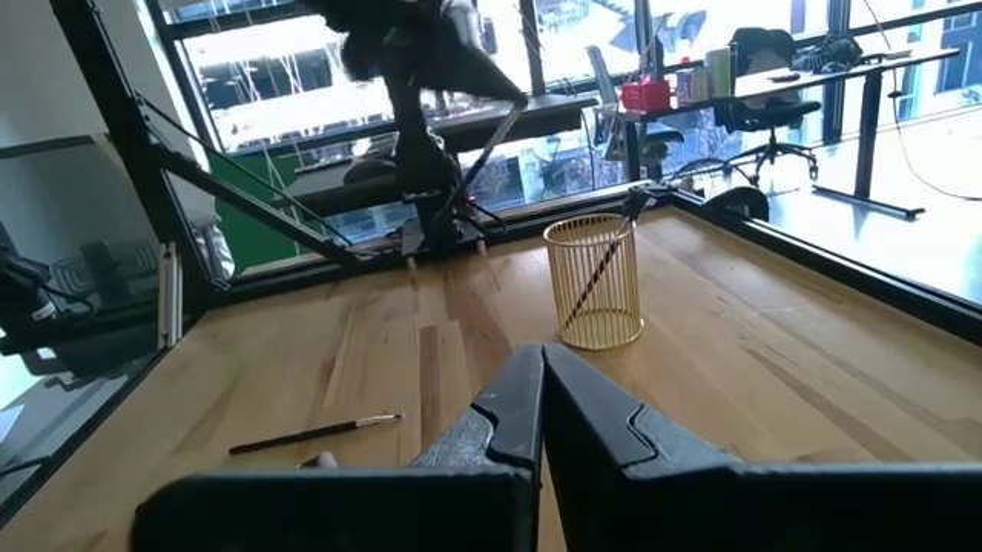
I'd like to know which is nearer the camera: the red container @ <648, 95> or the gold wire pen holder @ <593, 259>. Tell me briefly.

The gold wire pen holder is in front.

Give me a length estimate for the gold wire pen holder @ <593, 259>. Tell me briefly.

Best guess, 123 mm.

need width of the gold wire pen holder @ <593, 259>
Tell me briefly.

Looks like 69 mm.

